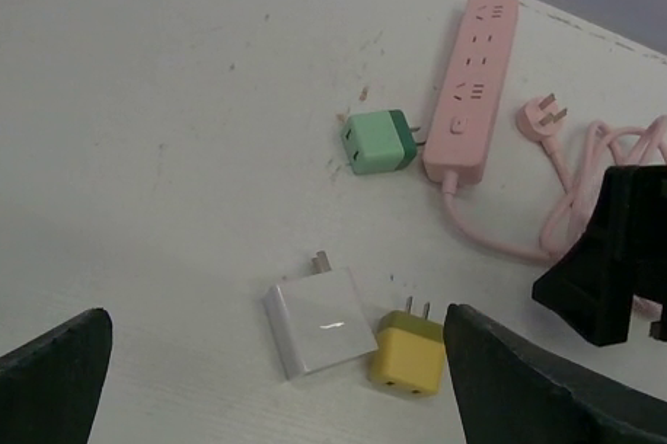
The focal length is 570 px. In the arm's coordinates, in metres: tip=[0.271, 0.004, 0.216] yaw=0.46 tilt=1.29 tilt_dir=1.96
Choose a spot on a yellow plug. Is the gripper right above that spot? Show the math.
Yellow plug: at (409, 358)
Going straight down, the gripper lands at: (201, 409)
Error right in the image ≈ 0.122 m
Error up in the image ≈ 0.031 m
Image right, in the arm's axes = (cos(yaw), sin(yaw)) = (cos(0.46), sin(0.46)) = (0.896, 0.444)
Image up, in the arm's axes = (-sin(yaw), cos(yaw)) = (-0.444, 0.896)
Move = error right × image right + error up × image up = 0.122 × (0.896, 0.444) + 0.031 × (-0.444, 0.896) = (0.096, 0.082) m
New position = tip + move = (0.271, 0.004) + (0.096, 0.082) = (0.367, 0.086) m
Length of the move = √(0.096² + 0.082²) = 0.126 m
Lined up (within 0.02 m)? 0.126 ≥ 0.02, so no
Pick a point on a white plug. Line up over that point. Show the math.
White plug: at (319, 325)
Going straight down, the gripper lands at: (201, 409)
Error right in the image ≈ 0.064 m
Error up in the image ≈ 0.048 m
Image right, in the arm's axes = (cos(yaw), sin(yaw)) = (cos(0.46), sin(0.46)) = (0.896, 0.444)
Image up, in the arm's axes = (-sin(yaw), cos(yaw)) = (-0.444, 0.896)
Move = error right × image right + error up × image up = 0.064 × (0.896, 0.444) + 0.048 × (-0.444, 0.896) = (0.036, 0.071) m
New position = tip + move = (0.271, 0.004) + (0.036, 0.071) = (0.307, 0.075) m
Length of the move = √(0.036² + 0.071²) = 0.080 m
Already lined up (within 0.02 m)? 0.080 ≥ 0.02, so no
